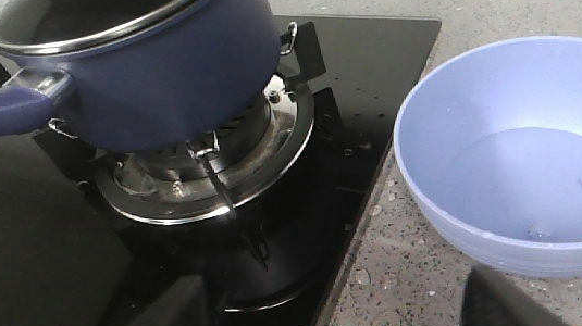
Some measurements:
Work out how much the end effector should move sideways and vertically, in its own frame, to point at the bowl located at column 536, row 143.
To line the gripper up with the bowl located at column 536, row 143 in its own frame, it should move 5.0 in to the right and 1.3 in down.
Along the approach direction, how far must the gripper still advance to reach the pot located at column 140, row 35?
Something like 7.1 in.
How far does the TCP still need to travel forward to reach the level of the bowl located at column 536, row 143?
Around 8.5 in forward.
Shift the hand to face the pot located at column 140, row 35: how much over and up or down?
Slide 3.9 in to the left and 1.5 in up.
